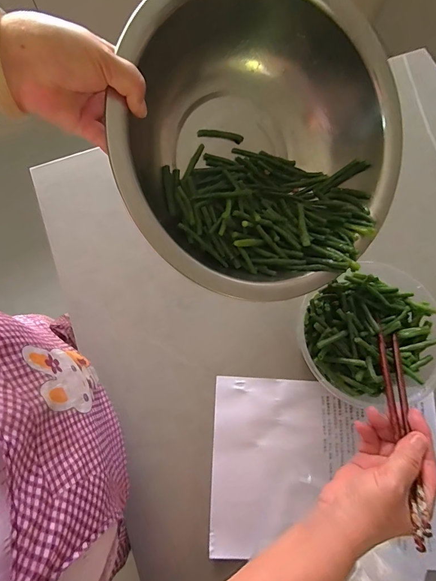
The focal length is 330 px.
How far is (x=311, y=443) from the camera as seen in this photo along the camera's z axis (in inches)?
17.33

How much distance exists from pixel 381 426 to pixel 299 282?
16.8 cm

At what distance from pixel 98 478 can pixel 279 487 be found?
246 millimetres

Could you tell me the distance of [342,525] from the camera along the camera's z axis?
0.988ft

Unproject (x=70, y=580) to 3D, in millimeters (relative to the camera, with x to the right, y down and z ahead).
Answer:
(-100, 195, 225)

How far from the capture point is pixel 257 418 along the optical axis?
1.453 feet

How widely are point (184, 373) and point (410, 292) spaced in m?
0.30

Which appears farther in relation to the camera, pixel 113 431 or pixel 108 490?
pixel 113 431

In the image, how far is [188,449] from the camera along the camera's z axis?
43.2cm

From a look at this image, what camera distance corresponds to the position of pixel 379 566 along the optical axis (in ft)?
1.22

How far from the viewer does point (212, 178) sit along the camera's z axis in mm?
377

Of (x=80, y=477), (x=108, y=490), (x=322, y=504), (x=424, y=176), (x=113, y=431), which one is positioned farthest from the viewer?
(x=424, y=176)

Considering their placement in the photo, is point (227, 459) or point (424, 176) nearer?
point (227, 459)

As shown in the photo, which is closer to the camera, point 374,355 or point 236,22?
point 236,22

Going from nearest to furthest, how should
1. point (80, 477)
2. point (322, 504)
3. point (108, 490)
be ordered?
1. point (80, 477)
2. point (108, 490)
3. point (322, 504)

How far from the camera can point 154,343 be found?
18.02 inches

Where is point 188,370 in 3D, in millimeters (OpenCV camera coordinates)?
(-41, 108, 450)

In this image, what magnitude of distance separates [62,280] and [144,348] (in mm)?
154

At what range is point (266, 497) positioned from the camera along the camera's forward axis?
1.381 ft

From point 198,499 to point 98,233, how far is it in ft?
1.25

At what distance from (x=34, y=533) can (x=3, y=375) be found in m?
0.10

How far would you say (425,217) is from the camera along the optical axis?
52.2 centimetres

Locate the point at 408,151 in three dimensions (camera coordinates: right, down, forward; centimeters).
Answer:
(29.1, -21.5, 51.5)
